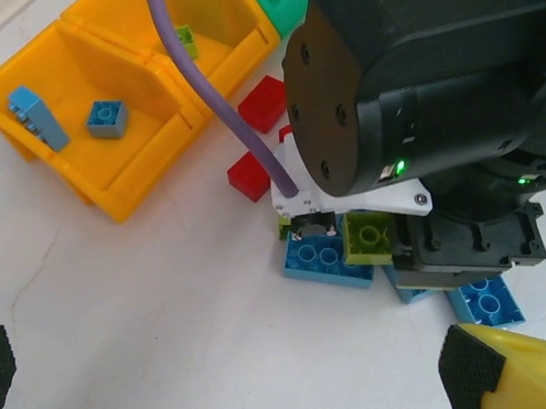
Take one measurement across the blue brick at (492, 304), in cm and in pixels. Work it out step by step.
Physical span ≈ 3.7 cm
Opposite edges: (457, 315), (513, 298)
Apparent span = √((513 - 457)² + (315 - 298)²) = 59 px
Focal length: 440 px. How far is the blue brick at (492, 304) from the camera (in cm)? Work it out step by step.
Distance from the camera = focal length · physical span / apparent span = 440 · 3.7 / 59 = 27.6 cm
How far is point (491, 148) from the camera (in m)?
0.129
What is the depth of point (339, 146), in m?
0.131
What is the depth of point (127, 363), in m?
0.322
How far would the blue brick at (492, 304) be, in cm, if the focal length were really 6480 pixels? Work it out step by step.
Distance from the camera = focal length · physical span / apparent span = 6480 · 3.7 / 59 = 406.4 cm
